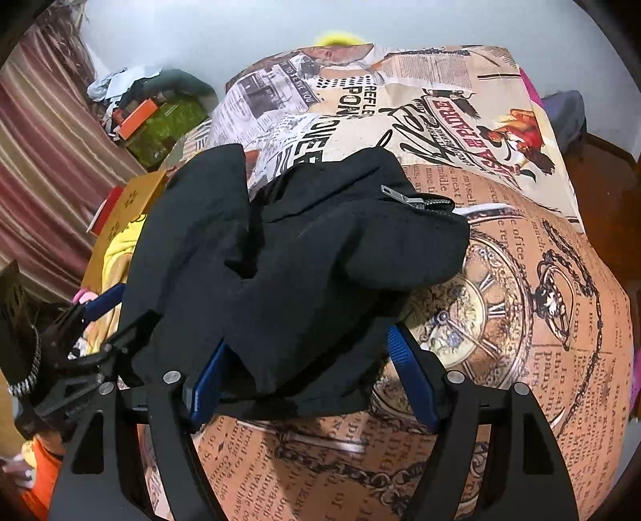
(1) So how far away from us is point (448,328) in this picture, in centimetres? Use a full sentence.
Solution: Along the camera's viewing axis, point (448,328) is 13.0 cm out.
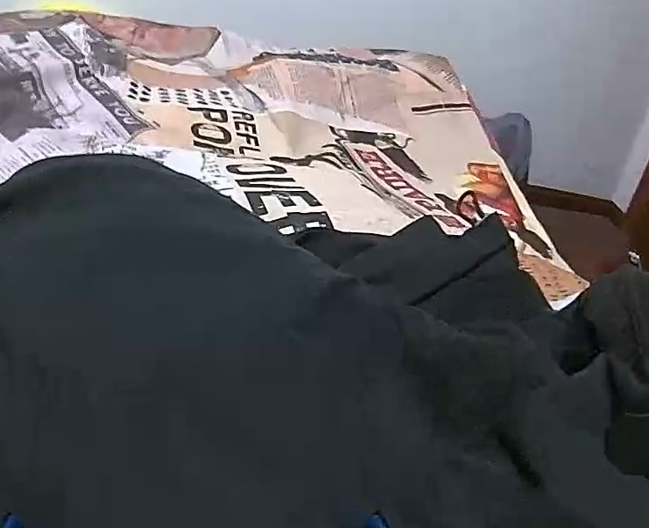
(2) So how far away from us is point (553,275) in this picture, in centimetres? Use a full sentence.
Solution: Along the camera's viewing axis, point (553,275) is 33.6 cm out.
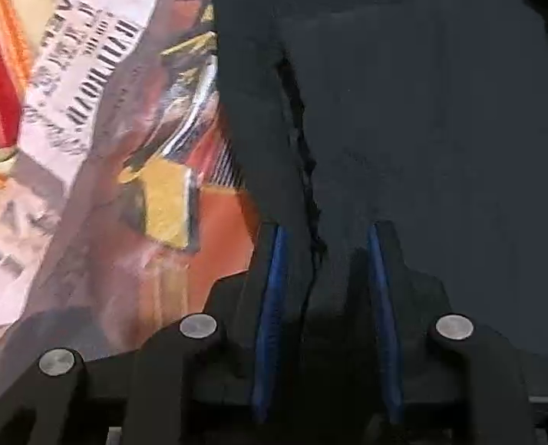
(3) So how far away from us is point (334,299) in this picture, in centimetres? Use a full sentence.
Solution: Along the camera's viewing axis, point (334,299) is 14.8 cm out.
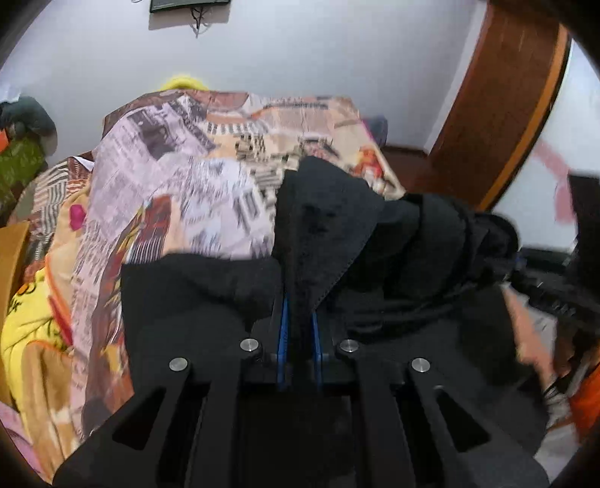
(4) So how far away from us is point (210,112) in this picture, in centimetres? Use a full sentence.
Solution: Along the camera's viewing axis, point (210,112) is 47.8 cm out.
